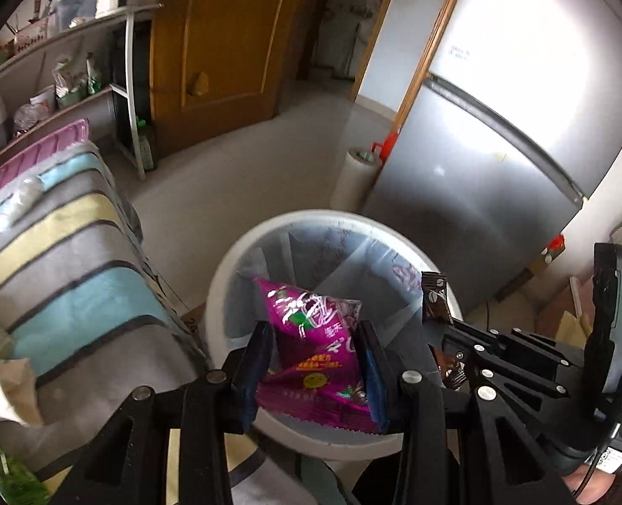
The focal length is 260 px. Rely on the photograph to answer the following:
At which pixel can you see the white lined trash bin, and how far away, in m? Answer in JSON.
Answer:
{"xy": [220, 283], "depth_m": 0.200}

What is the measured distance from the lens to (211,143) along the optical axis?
117.1 centimetres

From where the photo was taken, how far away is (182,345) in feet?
0.56

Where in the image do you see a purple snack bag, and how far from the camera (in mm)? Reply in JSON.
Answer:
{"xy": [312, 346], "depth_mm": 102}

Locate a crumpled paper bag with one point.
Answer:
(9, 388)

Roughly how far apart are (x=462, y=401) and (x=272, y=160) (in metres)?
1.24

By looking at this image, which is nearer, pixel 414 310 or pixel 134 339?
pixel 134 339

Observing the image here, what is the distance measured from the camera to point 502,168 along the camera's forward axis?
0.44m

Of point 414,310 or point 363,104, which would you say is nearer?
point 414,310

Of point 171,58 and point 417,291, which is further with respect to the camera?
point 171,58

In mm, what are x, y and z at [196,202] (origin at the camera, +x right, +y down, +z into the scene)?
(-429, -190, 896)

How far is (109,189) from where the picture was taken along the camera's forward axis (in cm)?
21.7

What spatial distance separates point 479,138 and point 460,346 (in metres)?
0.52

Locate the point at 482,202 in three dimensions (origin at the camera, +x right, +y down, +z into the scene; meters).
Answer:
(0.410, -0.122, 0.512)

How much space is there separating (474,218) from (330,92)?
2310mm

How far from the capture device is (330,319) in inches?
4.15

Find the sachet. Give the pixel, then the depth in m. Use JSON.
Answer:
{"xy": [437, 304], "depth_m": 0.170}

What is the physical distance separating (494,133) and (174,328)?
64.3cm

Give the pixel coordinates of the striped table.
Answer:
[73, 266]

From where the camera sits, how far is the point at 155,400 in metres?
0.06

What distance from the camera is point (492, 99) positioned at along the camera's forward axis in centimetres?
37.7

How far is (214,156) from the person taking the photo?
3.624 ft
